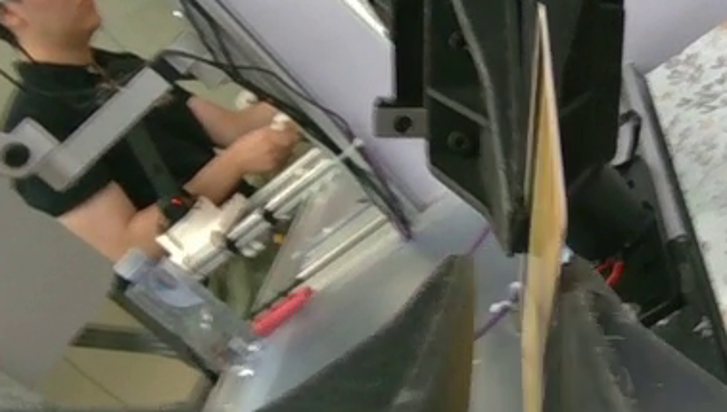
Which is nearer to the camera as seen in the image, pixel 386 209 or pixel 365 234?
pixel 386 209

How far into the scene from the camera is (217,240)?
59.04 inches

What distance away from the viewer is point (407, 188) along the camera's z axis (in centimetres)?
94.1

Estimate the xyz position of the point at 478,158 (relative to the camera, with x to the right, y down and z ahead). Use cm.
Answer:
(3.5, -1.4, 24.8)

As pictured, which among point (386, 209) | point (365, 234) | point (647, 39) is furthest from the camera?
point (365, 234)

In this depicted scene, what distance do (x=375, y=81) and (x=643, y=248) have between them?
411mm

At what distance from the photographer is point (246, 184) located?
5.366ft

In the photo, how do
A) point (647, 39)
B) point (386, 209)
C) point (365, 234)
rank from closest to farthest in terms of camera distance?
point (647, 39), point (386, 209), point (365, 234)

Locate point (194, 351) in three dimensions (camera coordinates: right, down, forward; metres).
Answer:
(-0.183, 0.162, 0.990)

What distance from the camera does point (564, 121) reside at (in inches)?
9.47

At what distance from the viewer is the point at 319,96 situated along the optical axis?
89.9 cm

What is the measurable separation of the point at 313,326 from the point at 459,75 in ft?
0.502

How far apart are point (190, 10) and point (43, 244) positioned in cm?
191.6

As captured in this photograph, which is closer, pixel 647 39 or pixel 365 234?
pixel 647 39

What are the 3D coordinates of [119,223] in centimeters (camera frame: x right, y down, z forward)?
(-43.2, 2.9, 162.2)

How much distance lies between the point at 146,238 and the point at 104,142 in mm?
786

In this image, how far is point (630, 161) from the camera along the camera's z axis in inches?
25.61

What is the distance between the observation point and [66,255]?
2.640m

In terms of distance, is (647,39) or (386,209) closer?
(647,39)

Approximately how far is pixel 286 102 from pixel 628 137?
14.38 inches

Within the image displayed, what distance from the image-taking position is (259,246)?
1483 mm

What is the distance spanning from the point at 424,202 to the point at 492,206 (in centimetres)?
73.6

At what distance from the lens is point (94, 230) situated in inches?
64.59
